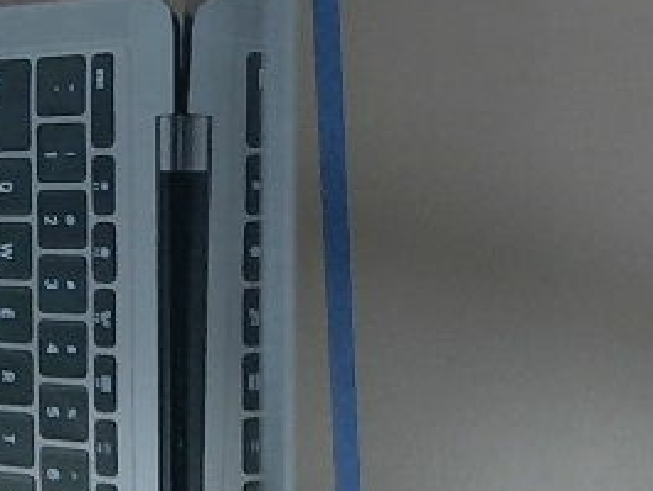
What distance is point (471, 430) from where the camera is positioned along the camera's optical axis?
17.79 inches

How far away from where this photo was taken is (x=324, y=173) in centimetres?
42.9

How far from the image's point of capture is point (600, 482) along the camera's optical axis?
466 mm

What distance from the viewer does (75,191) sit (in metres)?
0.314

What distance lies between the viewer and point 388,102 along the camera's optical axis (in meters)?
0.433

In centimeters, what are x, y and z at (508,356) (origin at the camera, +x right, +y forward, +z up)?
(7.0, 45.2, -4.3)

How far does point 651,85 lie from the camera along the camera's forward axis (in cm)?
45.7

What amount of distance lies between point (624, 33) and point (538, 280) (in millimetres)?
98

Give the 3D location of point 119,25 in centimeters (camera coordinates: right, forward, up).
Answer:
(-5.6, 30.8, 5.9)

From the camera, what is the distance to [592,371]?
1.514 feet

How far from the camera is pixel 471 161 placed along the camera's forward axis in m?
0.442

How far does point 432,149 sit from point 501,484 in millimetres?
134

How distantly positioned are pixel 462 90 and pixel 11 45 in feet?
0.598

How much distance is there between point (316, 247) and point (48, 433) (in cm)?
14.4

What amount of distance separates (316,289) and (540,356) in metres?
0.094

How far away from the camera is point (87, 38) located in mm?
312

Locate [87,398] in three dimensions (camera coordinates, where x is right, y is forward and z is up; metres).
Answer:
(-0.066, 0.312, -0.043)
